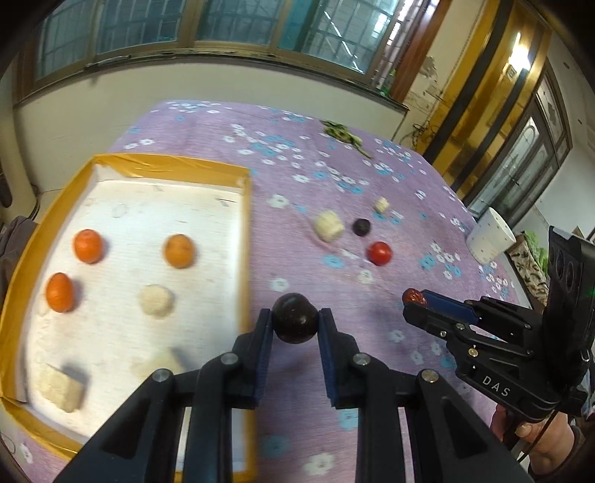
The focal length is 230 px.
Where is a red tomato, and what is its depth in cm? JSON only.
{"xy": [379, 253], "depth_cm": 26.6}
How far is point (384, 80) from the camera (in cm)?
103.9
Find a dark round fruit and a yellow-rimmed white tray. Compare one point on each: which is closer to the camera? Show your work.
Dark round fruit: pixel (294, 315), depth ≈ 11.3 cm
Yellow-rimmed white tray: pixel (139, 200), depth ≈ 22.7 cm
Comparison: 11.3 < 22.7
Answer: dark round fruit
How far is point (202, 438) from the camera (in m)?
0.04
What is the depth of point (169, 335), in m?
0.16
